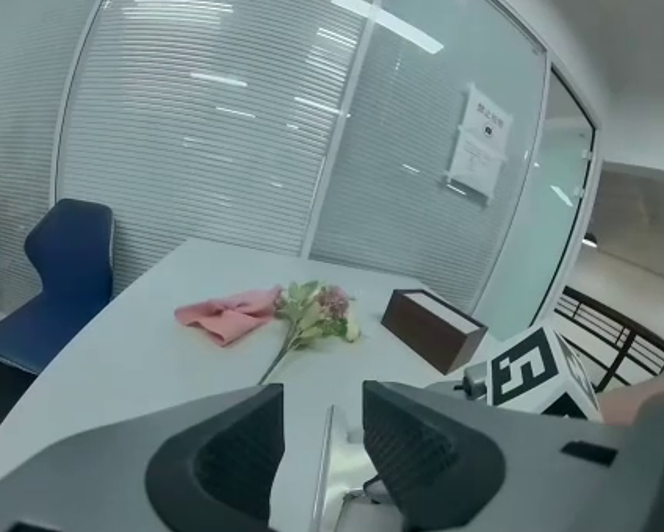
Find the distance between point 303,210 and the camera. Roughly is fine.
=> roughly 89 centimeters
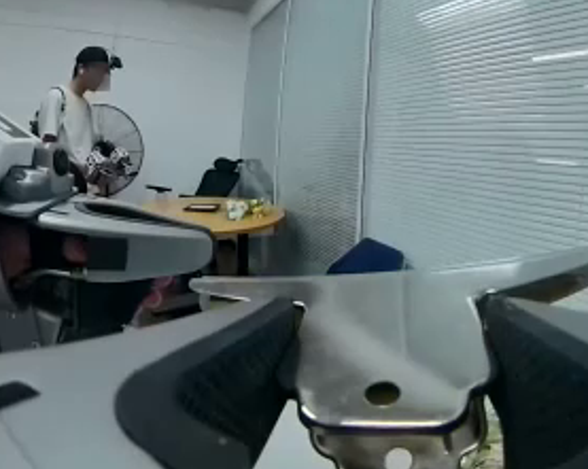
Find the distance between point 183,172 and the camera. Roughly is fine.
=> roughly 340 centimeters
